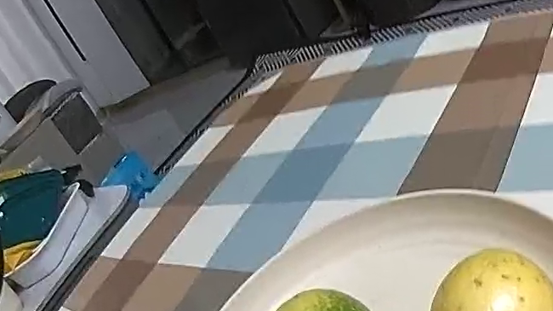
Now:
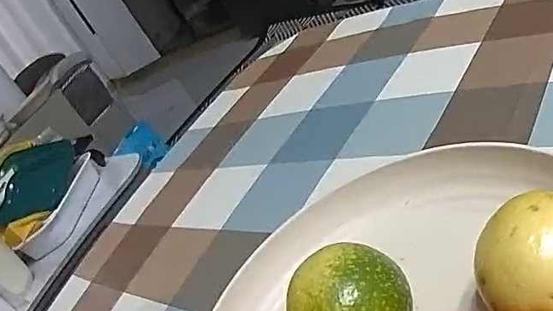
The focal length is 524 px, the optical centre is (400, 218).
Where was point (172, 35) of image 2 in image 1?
[162, 64]
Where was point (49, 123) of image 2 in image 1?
[39, 151]
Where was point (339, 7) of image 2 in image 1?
[326, 39]
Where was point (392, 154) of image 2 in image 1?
[368, 198]
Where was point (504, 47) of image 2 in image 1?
[479, 89]
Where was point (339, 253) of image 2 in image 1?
[316, 301]
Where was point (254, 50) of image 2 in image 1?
[241, 84]
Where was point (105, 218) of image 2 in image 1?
[93, 250]
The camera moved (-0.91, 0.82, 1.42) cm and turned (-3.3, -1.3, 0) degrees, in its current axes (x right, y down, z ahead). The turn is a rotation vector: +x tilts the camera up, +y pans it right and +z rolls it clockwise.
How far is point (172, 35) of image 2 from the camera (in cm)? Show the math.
Match in image 1: (162, 64)
Lens distortion: too large to triangulate
Depth by eye ≈ 366.1 cm
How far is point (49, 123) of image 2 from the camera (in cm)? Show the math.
Match in image 1: (39, 151)
Lens distortion: too large to triangulate
Depth by eye ≈ 143.9 cm
